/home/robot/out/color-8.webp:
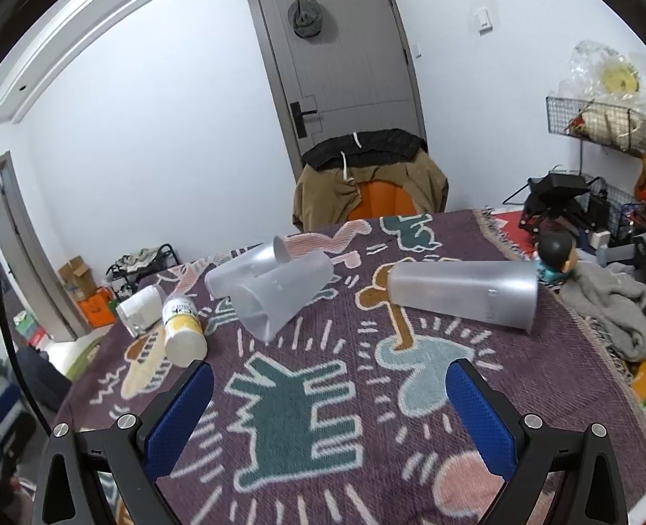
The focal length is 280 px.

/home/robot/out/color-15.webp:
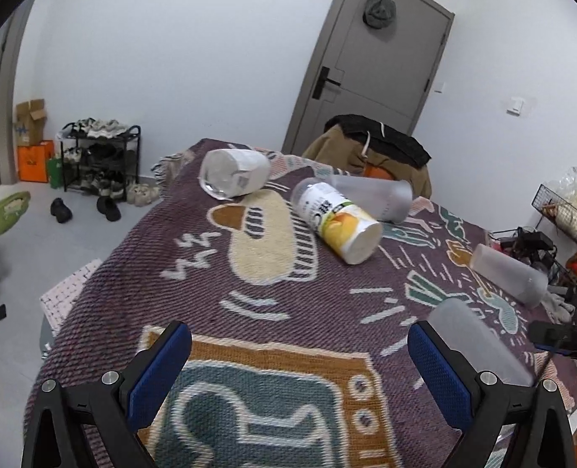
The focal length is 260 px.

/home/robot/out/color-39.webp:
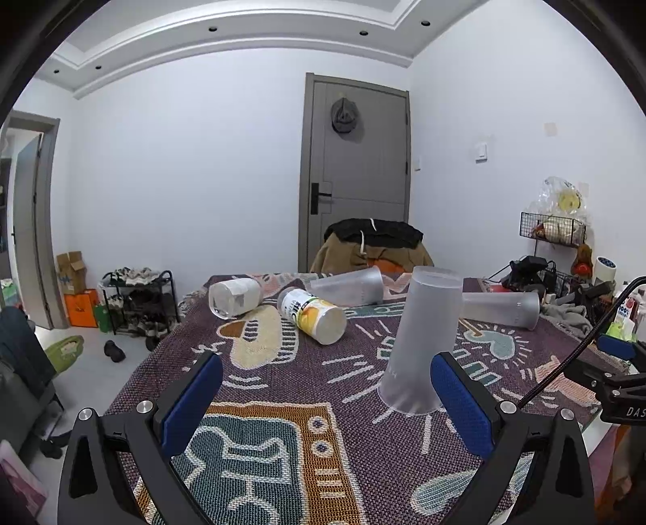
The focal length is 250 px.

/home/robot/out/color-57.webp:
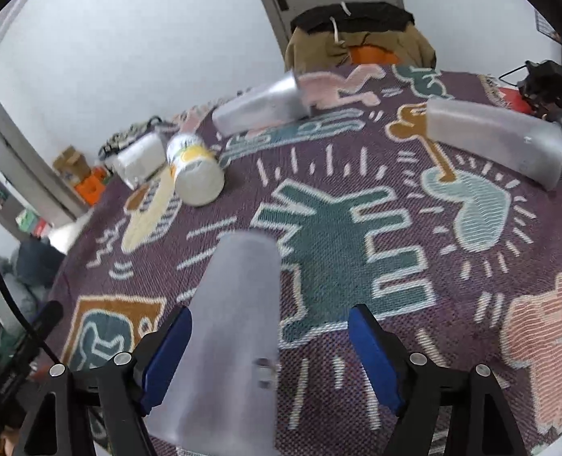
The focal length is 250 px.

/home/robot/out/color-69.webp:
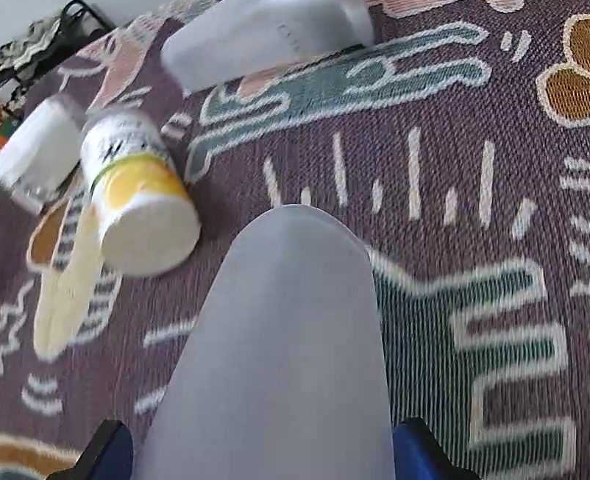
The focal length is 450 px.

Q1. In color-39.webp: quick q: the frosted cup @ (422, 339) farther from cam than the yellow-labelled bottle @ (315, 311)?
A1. No

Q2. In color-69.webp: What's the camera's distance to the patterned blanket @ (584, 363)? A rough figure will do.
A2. 170 mm

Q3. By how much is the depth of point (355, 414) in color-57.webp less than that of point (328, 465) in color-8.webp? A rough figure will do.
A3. 69 mm

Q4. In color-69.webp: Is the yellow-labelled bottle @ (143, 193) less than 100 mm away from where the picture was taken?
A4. No

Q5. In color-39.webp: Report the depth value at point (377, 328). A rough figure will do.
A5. 440 mm

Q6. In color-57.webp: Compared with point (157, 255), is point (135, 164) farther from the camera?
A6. Yes

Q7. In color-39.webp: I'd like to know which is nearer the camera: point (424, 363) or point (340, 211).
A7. Point (424, 363)

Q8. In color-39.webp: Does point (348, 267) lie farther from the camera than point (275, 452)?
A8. Yes

